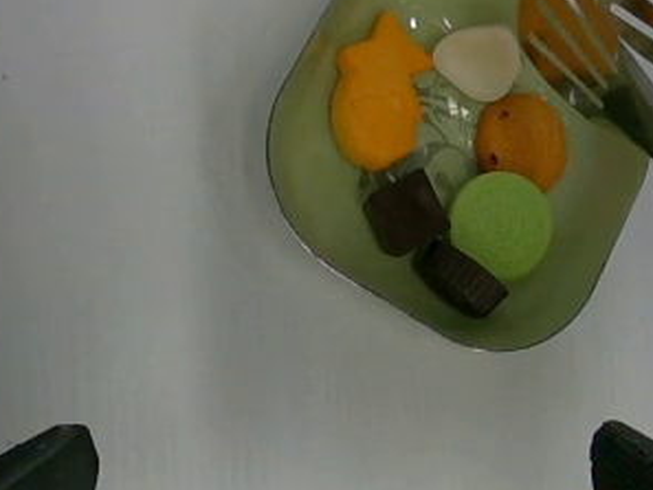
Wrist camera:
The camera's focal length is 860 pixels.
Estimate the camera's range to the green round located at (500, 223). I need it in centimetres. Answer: Roughly 34.6 cm.
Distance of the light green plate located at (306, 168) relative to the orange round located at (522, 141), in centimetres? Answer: About 9.3 cm, straight-line.
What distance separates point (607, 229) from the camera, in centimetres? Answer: Estimated at 33.8 cm.
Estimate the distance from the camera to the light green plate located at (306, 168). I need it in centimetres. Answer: Somewhere near 33.1 cm.
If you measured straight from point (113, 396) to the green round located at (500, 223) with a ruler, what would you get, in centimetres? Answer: About 16.4 cm apart.
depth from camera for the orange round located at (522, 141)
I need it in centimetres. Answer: The camera is 35.8 cm from the orange round located at (522, 141).
